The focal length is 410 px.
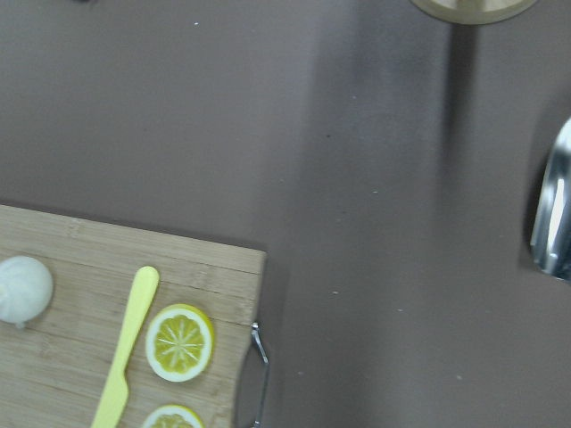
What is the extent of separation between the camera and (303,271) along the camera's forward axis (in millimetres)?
372

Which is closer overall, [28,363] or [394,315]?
[394,315]

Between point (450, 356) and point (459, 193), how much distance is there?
139mm

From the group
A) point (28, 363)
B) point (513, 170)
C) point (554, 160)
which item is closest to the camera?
point (554, 160)

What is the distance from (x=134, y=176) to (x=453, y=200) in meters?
0.304

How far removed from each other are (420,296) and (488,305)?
0.179ft

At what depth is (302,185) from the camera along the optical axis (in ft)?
1.260

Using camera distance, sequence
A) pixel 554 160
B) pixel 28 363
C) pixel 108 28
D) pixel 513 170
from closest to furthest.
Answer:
pixel 554 160 → pixel 513 170 → pixel 28 363 → pixel 108 28

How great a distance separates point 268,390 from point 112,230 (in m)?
0.205

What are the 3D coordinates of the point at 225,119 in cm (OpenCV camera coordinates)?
(-6.0, -9.1, 40.6)

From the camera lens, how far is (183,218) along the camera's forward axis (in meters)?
0.397

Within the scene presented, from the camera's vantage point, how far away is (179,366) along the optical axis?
1.125 ft

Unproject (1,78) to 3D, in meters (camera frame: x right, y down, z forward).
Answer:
(-0.317, -0.150, 0.456)

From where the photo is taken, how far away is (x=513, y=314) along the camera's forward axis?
1.115ft

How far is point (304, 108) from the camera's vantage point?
0.395 meters

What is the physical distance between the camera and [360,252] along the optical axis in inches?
14.43

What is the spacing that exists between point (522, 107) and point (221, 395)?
0.361 metres

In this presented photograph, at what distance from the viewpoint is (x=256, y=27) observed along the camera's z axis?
41.6 cm

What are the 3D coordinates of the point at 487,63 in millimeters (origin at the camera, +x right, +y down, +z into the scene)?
(182, -135, 374)

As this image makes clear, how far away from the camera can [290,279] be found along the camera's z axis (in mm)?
373

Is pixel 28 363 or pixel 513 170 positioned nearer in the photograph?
pixel 513 170

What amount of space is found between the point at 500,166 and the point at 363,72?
0.492 feet

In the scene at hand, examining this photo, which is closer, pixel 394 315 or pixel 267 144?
pixel 394 315
